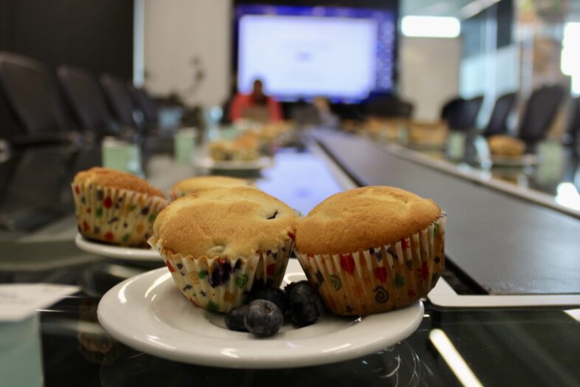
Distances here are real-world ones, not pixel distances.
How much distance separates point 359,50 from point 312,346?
978cm

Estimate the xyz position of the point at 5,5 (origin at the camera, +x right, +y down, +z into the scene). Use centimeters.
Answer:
(-282, -187, 614)

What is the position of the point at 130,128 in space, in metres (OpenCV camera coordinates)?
(-1.49, -0.61, 5.80)

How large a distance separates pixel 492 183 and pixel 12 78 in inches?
121

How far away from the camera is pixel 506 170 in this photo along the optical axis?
7.02 feet

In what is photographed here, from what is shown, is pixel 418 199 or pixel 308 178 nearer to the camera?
pixel 418 199

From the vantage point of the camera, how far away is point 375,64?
9.83 m

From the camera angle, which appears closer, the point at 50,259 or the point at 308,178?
the point at 50,259

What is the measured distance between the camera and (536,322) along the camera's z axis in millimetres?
520

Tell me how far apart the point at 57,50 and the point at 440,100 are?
953 cm

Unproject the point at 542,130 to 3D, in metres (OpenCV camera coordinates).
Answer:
(2.23, -0.56, 5.34)

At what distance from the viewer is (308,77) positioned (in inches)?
396

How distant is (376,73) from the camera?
32.3ft

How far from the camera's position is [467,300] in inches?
21.7

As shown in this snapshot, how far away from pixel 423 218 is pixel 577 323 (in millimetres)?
157

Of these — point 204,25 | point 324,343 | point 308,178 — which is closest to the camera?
point 324,343

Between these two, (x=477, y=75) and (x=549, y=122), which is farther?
(x=477, y=75)

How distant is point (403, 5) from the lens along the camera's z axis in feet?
44.4

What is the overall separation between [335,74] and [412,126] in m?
5.79

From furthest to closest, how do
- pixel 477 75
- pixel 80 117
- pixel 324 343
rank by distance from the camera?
pixel 477 75
pixel 80 117
pixel 324 343

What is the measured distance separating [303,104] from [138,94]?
294 centimetres

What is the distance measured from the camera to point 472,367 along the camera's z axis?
434 mm

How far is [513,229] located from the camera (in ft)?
2.98
